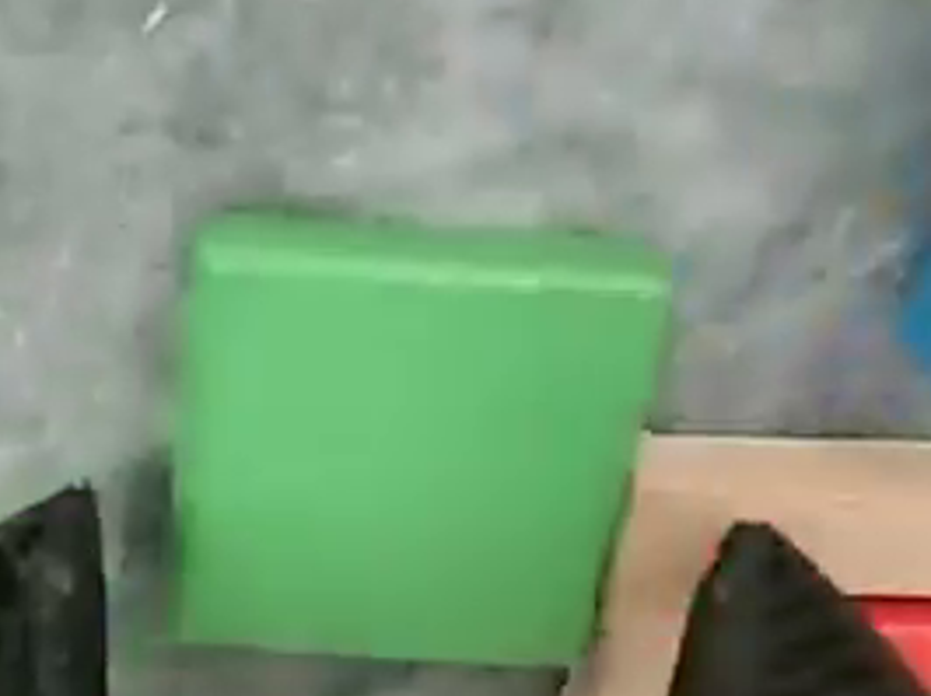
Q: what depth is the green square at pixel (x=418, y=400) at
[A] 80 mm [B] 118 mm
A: [B]
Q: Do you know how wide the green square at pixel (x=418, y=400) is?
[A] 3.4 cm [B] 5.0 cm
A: [A]
